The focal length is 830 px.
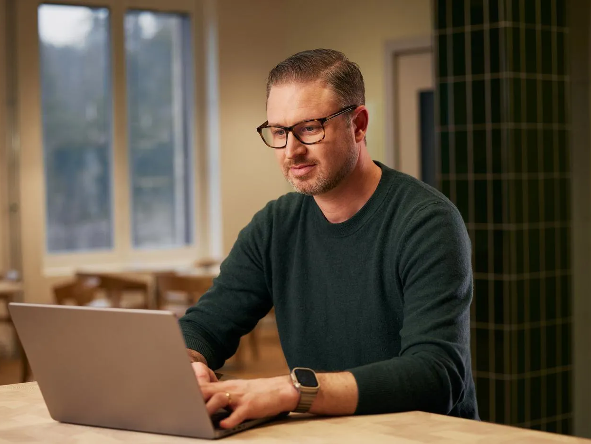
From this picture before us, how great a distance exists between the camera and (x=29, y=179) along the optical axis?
7.16 meters

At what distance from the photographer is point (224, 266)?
2015 mm

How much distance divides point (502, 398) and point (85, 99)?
204 inches

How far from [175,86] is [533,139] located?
5016 mm

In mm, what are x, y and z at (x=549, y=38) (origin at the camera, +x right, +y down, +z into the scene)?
(1219, -879, 3980)

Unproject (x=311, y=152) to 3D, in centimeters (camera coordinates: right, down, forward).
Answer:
(3, -15, 175)

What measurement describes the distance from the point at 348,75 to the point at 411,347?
61cm

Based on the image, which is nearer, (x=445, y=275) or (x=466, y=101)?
(x=445, y=275)

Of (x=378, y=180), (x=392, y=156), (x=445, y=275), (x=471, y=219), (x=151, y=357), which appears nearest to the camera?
(x=151, y=357)

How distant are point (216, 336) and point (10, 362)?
550 centimetres

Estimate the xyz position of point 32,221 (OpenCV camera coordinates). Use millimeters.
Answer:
(-2286, -2, 7143)

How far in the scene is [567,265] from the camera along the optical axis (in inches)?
163

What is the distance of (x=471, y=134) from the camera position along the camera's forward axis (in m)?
3.98

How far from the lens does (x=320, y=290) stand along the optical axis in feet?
6.21

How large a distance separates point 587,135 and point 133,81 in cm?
499

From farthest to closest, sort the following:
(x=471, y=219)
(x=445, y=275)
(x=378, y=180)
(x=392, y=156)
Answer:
(x=392, y=156) > (x=471, y=219) > (x=378, y=180) > (x=445, y=275)

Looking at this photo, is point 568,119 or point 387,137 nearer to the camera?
point 568,119

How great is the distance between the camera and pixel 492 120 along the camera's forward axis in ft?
12.8

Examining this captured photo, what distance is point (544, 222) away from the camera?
4011mm

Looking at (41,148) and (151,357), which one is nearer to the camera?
(151,357)

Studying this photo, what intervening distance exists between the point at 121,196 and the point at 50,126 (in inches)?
36.2

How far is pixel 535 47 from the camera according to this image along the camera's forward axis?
394 centimetres

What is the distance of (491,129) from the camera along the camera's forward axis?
3916 millimetres
